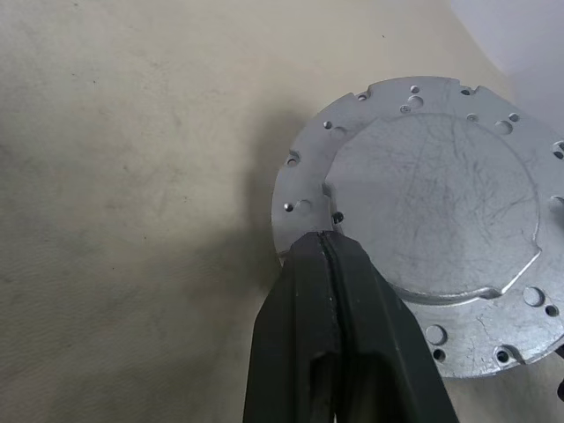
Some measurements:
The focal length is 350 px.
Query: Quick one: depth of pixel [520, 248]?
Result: 9.4 cm
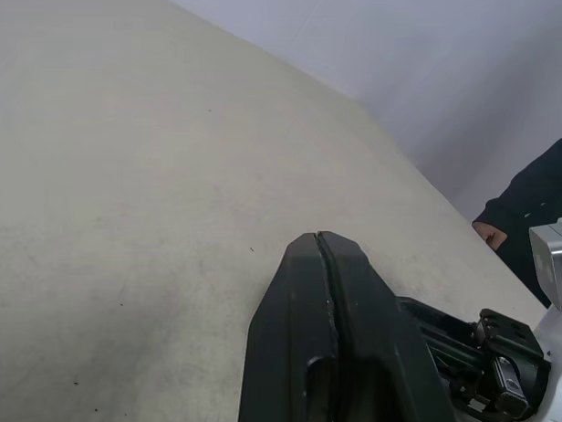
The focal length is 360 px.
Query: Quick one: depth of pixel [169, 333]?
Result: 16.0 cm
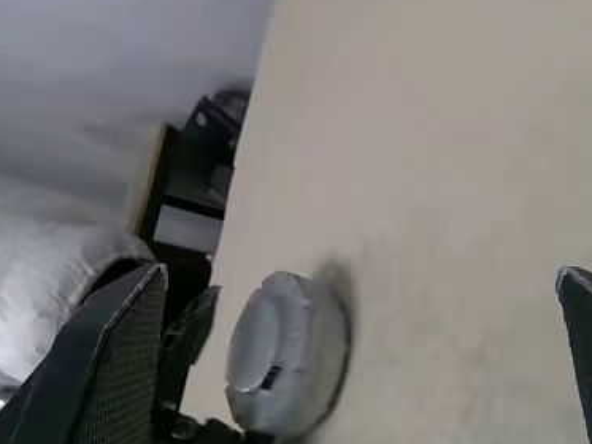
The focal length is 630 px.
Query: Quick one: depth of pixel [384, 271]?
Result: 31.8 cm
